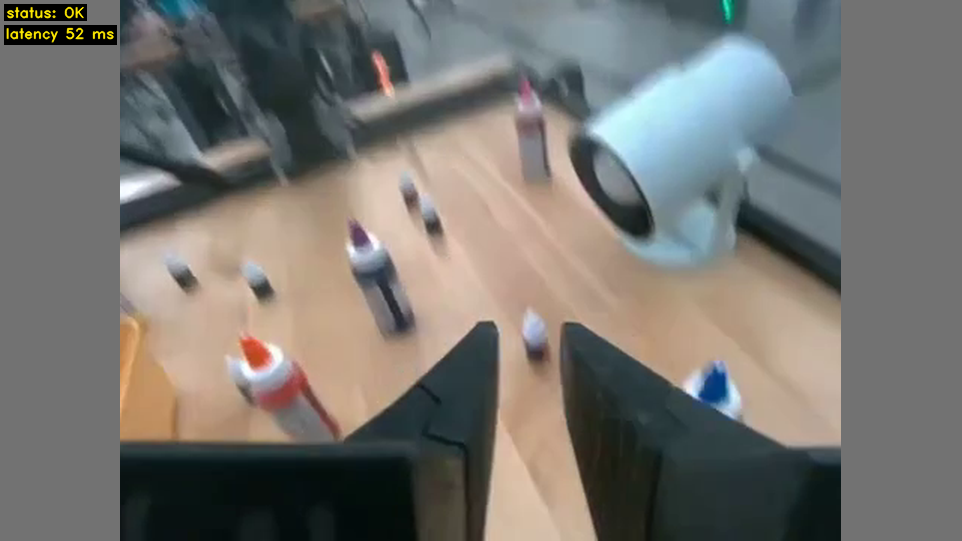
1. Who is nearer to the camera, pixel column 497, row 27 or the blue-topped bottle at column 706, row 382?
The blue-topped bottle at column 706, row 382.
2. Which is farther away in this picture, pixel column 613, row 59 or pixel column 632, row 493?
Pixel column 613, row 59.
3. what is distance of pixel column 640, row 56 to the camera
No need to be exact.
~3.2 meters.
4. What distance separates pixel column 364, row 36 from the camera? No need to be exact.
~2.6 meters.
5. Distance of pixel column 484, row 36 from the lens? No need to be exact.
~3.9 meters.
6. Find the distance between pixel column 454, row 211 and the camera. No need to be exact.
~0.6 meters.
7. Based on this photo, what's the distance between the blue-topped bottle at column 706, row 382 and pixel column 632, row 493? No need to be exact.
~0.2 meters.
